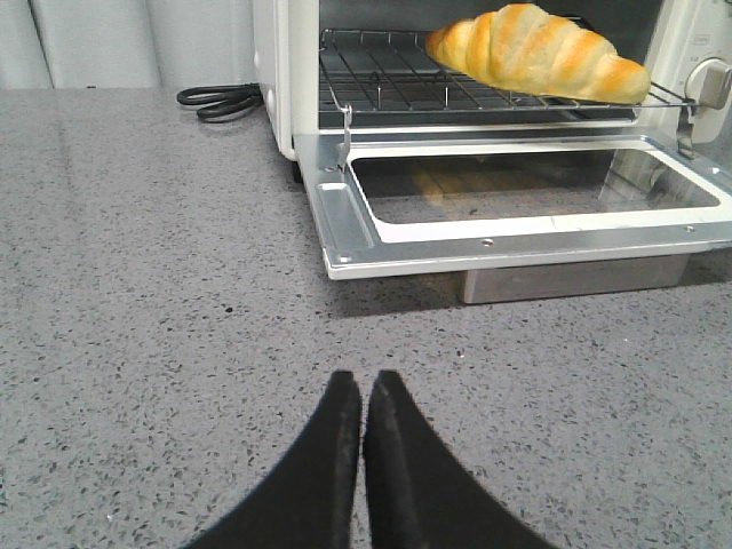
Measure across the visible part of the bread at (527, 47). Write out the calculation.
True size ≈ 14.9 cm
Edges: (433, 31), (644, 68)
Size in the image = √((644 - 433)² + (68 - 31)²) = 214 px
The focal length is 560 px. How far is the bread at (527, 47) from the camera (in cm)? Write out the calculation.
Depth = focal length · true size / size in the image = 560 · 14.9 / 214 = 39.0 cm
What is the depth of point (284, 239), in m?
0.354
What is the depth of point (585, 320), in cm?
29.7
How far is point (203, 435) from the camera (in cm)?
22.3
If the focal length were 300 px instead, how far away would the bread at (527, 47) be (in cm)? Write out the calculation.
Depth = focal length · true size / size in the image = 300 · 14.9 / 214 = 20.9 cm
